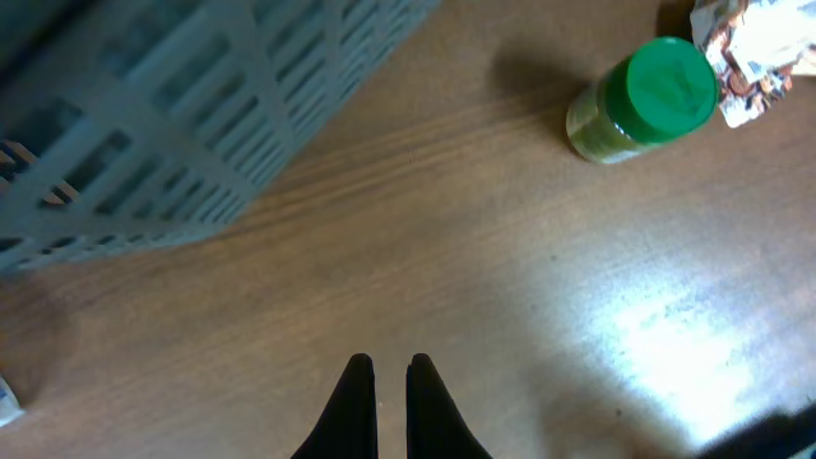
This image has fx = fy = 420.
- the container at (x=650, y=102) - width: 0.060m
